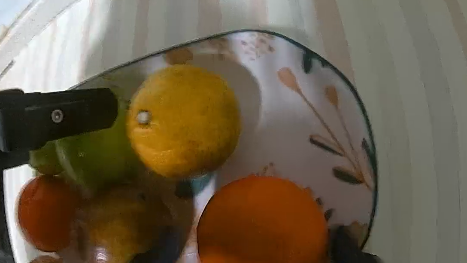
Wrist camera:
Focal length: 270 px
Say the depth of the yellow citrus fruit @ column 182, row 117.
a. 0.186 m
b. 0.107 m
b.
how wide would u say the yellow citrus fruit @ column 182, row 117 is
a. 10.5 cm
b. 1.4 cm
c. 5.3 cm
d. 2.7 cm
c.
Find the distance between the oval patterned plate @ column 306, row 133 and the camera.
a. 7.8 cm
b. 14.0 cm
b.
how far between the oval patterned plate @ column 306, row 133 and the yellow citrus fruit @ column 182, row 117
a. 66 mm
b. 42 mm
a.
